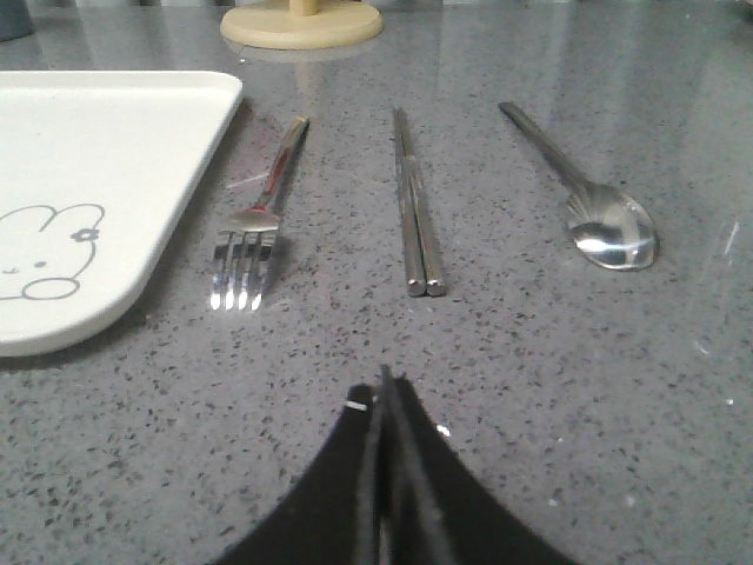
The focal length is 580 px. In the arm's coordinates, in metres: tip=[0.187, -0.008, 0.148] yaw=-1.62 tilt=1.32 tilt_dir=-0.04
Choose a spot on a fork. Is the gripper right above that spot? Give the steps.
Fork: at (247, 240)
Where the gripper would land: (395, 545)
Offset right in the image ≈ -0.053 m
Offset up in the image ≈ 0.115 m
Image right, in the arm's axes = (cos(yaw), sin(yaw)) = (cos(-1.62), sin(-1.62)) = (-0.049, -0.999)
Image up, in the arm's axes = (-sin(yaw), cos(yaw)) = (0.999, -0.049)
Move = offset right × image right + offset up × image up = -0.053 × (-0.049, -0.999) + 0.115 × (0.999, -0.049) = (0.117, 0.047) m
Goal = tip + move = (0.187, -0.008) + (0.117, 0.047) = (0.304, 0.039) m
Length of the move = √(0.117² + 0.047²) = 0.126 m
Lined up (within 0.02 m)? 0.126 ≥ 0.02, so no
